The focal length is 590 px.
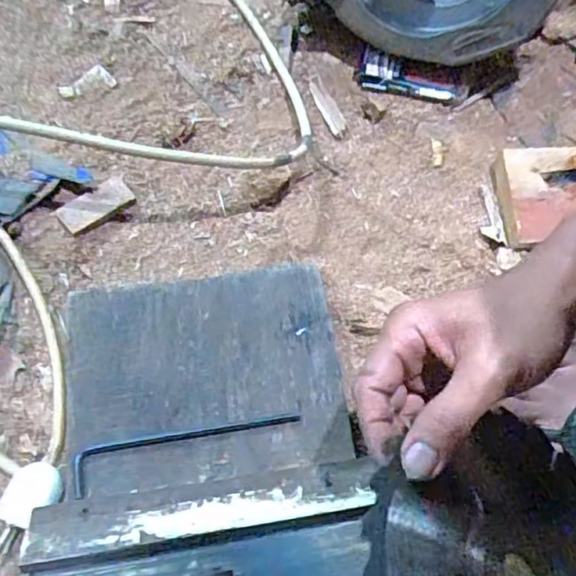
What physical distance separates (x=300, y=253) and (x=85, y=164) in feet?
0.672

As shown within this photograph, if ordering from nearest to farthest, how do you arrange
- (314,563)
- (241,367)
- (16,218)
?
(314,563) < (241,367) < (16,218)

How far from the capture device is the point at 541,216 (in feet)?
1.679

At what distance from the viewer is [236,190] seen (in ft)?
1.736

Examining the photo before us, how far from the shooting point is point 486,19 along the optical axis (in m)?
0.532

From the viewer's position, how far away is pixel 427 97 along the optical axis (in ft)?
1.890

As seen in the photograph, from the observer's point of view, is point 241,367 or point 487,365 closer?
point 487,365

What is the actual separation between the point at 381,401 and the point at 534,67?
456 mm

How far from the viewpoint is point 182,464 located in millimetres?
406

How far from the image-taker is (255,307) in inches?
17.63

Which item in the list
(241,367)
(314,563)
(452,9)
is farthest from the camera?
(452,9)

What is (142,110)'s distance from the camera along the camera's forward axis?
557 millimetres

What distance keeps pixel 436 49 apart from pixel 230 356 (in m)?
0.349

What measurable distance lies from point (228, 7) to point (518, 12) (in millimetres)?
279

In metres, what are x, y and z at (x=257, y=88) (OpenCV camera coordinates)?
(-0.029, -0.192, 0.567)

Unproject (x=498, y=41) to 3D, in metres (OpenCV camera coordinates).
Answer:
(0.188, -0.221, 0.530)

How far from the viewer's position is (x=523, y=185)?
0.521m

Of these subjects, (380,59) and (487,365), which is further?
(380,59)

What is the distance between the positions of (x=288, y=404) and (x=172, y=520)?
11.0 centimetres

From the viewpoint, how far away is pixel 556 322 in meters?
0.292

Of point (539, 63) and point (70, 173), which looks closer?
point (70, 173)

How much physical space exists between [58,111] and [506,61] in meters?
0.444

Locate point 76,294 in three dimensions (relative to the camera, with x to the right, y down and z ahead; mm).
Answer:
(-161, 5, 448)
